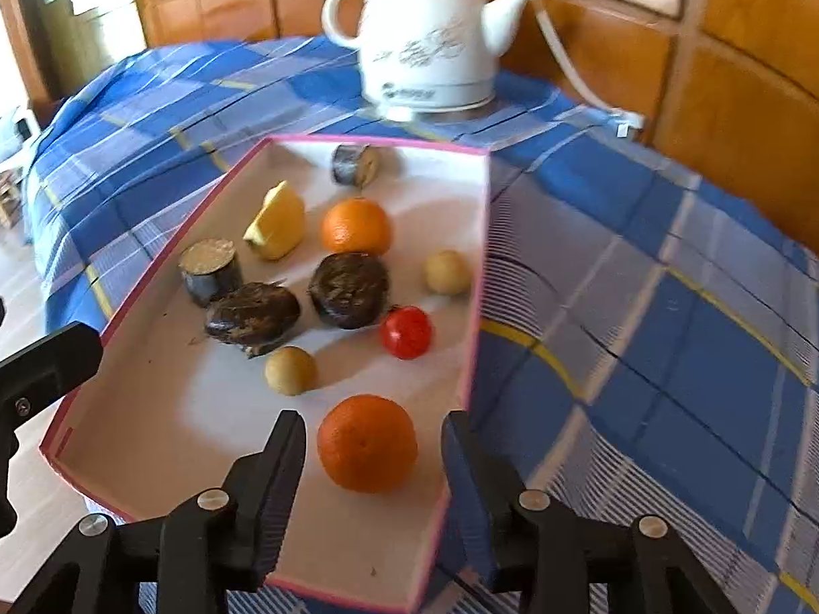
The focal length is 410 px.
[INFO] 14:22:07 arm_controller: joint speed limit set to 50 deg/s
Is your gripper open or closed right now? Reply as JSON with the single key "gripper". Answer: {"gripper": "open"}
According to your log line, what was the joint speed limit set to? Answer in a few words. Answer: 50 deg/s
Quick one: the red tomato located at (407, 333) or the yellow fruit wedge located at (278, 222), which is farther out from the camera? Answer: yellow fruit wedge
How wide is the red tomato located at (407, 333) where the fingers would close on it (centimeters)? Leave out the unit. Answer: 2.6
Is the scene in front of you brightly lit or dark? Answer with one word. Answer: Bright
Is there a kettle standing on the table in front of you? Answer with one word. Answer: Yes
